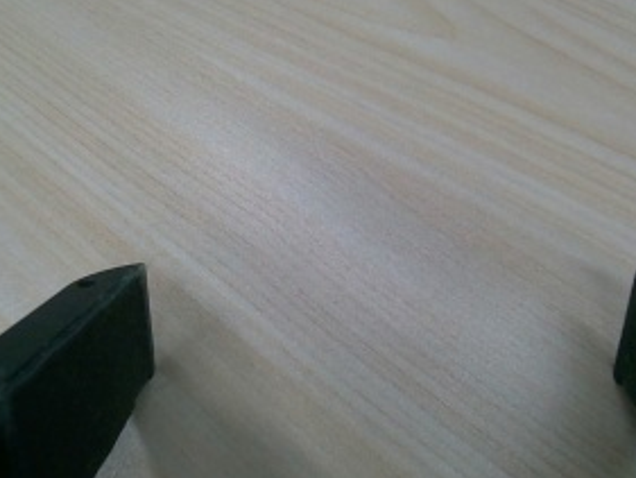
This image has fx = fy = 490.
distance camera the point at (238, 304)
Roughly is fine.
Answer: 11 centimetres
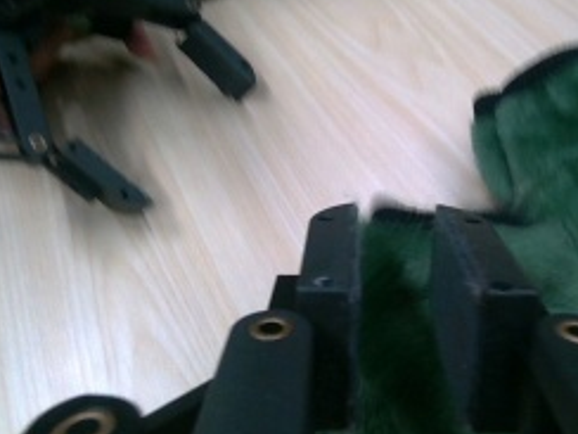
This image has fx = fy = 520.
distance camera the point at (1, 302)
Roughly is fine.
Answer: 23 centimetres
